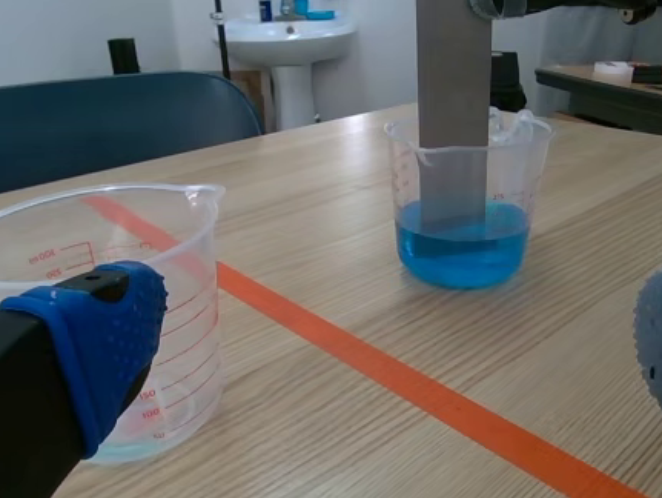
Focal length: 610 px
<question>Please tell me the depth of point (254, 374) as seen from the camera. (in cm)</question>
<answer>That's 28.0 centimetres.</answer>
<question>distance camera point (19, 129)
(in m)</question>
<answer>Estimated at 0.641 metres.</answer>
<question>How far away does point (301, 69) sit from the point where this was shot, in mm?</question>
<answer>The depth is 2536 millimetres.</answer>
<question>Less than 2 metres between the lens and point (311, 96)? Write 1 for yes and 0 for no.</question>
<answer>0</answer>
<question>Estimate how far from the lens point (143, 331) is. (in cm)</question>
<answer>Looks like 10.5 centimetres.</answer>
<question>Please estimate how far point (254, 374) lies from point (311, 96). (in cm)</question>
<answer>243.0 centimetres or so.</answer>
